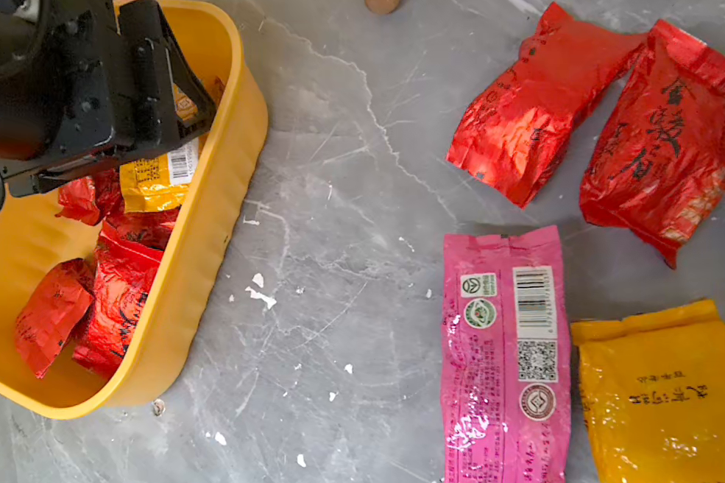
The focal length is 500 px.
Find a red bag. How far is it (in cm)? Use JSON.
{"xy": [662, 172], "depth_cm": 22.1}
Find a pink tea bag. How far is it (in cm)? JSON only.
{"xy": [504, 297], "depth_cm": 23.0}
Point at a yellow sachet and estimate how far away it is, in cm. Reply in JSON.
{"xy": [676, 442], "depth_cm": 19.5}
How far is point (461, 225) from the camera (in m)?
0.281
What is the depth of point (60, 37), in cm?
21.8
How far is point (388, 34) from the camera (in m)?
0.327
